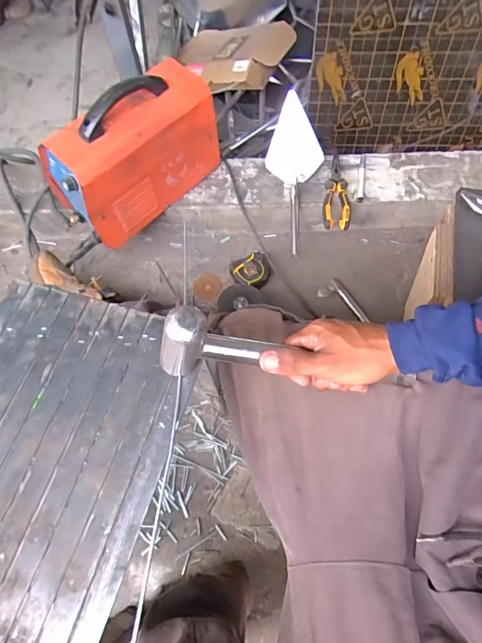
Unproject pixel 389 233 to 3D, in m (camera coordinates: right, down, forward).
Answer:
(0.352, -0.208, 0.959)

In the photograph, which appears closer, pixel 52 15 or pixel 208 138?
pixel 208 138

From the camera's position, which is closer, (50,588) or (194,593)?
(50,588)

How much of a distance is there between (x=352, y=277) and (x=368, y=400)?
21.29 inches

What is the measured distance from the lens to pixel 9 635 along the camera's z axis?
1.119ft

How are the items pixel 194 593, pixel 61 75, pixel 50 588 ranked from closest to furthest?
pixel 50 588 → pixel 194 593 → pixel 61 75

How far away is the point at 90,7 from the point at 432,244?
0.75 meters

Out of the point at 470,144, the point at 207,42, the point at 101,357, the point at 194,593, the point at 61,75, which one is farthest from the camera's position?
the point at 61,75

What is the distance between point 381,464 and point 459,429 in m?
0.08

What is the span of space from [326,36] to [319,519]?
35.05 inches

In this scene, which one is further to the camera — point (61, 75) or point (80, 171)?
point (61, 75)

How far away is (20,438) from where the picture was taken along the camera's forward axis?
1.340 feet

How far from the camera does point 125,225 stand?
82.2 centimetres

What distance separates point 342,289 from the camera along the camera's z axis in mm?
891

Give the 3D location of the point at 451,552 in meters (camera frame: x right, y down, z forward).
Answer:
(0.177, 0.194, 0.341)

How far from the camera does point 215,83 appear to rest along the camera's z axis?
123.5cm

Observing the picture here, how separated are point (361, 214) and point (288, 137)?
23.3cm

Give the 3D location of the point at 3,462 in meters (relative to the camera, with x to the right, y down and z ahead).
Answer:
(-0.235, 0.139, 0.400)

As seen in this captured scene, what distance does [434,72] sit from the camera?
0.88m

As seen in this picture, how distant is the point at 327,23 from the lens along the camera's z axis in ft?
2.64

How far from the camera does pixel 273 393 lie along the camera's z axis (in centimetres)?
45.3

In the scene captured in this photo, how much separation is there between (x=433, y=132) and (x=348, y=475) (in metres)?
0.92

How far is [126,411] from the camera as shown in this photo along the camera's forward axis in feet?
1.37
